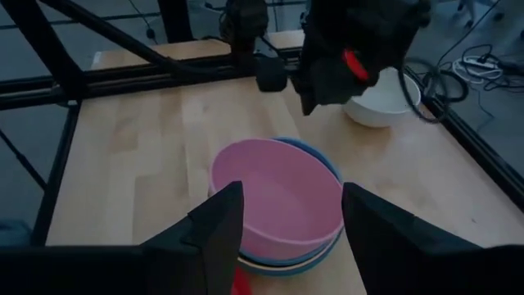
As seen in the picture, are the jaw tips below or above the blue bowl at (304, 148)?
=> below
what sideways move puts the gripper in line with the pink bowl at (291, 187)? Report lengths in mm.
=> right: 23 mm
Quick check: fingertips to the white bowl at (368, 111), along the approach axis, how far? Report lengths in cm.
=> 36.0 cm
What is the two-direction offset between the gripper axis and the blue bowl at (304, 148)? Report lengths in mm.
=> right: 43 mm, down: 71 mm
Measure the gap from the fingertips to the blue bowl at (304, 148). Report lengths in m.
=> 0.254 m
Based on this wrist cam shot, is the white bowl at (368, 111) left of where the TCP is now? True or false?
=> false
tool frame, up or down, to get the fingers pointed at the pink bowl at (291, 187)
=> down
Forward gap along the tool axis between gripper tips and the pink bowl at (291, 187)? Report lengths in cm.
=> 19.7 cm
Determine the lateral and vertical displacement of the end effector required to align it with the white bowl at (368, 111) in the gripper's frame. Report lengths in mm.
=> right: 170 mm, down: 47 mm
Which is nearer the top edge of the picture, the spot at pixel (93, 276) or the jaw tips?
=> the jaw tips
